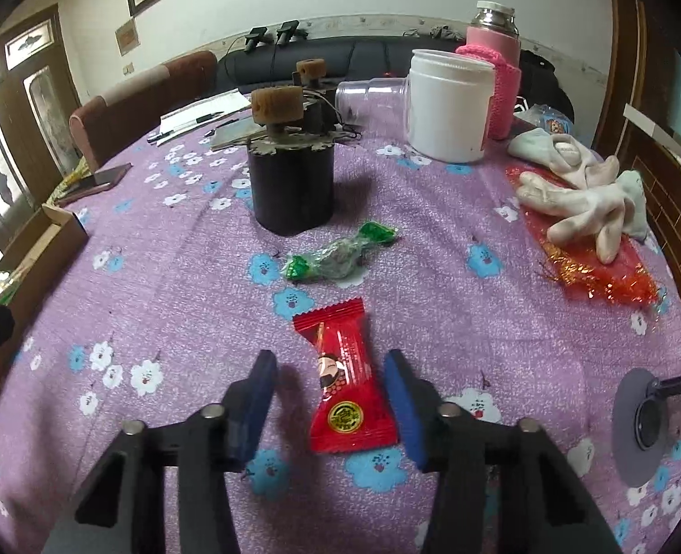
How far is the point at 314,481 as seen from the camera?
9.2 cm

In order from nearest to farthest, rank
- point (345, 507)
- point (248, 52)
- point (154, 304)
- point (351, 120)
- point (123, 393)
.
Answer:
point (345, 507) → point (123, 393) → point (154, 304) → point (351, 120) → point (248, 52)

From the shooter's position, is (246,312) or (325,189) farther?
(325,189)

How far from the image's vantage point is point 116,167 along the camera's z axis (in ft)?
1.053

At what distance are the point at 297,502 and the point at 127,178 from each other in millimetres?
436

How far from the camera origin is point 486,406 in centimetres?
10.5

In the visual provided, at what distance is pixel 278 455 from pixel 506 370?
4.46 inches

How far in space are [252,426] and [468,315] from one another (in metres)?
0.115

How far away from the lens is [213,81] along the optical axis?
1171 millimetres

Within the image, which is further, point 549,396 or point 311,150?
point 311,150

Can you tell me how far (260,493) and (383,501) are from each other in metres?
0.051

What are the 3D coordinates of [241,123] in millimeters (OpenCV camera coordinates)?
(-141, -221, 338)

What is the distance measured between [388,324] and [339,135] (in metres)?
0.221

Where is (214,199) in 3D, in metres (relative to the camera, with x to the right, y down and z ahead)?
(-0.109, -0.068, 0.218)

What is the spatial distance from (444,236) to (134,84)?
1.576 metres

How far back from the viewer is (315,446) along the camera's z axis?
0.095 m

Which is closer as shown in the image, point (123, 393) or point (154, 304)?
point (123, 393)

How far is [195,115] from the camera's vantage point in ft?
1.403

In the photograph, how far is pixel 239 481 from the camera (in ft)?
0.298

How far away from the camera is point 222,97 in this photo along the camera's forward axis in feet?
1.572

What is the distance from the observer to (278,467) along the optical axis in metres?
0.096

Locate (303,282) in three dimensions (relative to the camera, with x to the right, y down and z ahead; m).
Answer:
(-0.021, 0.003, 0.158)

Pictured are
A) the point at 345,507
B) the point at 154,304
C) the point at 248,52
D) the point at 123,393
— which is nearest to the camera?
the point at 345,507
